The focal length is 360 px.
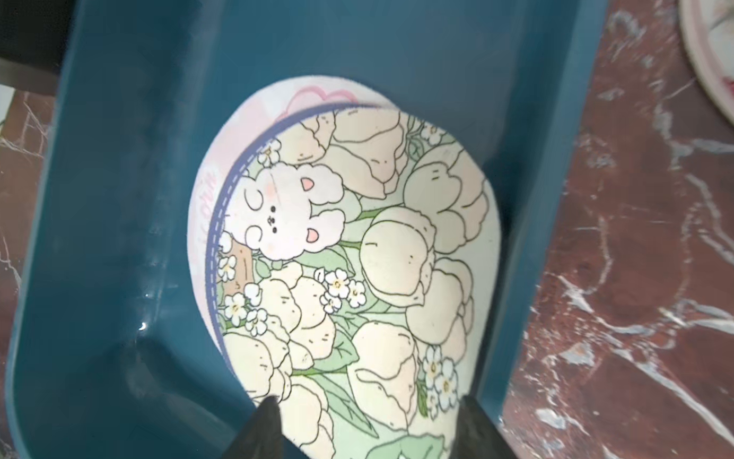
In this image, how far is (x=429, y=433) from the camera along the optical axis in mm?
151

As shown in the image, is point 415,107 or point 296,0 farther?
point 296,0

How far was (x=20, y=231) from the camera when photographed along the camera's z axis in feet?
1.060

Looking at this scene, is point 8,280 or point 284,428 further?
point 8,280

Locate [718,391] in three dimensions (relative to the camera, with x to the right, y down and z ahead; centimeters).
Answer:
(14.8, 6.3, 15.4)

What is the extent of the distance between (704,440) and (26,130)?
0.512 metres

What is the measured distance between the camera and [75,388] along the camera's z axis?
22.6 centimetres

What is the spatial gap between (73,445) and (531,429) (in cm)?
25.0

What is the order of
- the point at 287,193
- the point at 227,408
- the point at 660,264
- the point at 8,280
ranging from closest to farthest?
the point at 660,264
the point at 287,193
the point at 227,408
the point at 8,280

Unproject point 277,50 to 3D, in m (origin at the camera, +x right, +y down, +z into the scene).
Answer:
(-0.057, -0.106, 0.221)

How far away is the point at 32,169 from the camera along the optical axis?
0.318 m

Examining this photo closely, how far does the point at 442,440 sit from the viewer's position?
0.143m

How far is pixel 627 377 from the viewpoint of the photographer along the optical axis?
0.165 m

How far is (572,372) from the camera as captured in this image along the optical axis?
0.173m

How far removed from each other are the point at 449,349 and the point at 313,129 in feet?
0.416

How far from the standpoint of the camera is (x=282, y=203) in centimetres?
20.2

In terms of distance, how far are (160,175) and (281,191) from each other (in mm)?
102

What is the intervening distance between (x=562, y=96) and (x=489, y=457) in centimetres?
9.4

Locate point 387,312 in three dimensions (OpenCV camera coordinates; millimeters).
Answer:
(10, 38, 180)

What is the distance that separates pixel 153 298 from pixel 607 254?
0.911ft

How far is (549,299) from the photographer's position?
0.176 metres

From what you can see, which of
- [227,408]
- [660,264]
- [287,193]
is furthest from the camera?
[227,408]
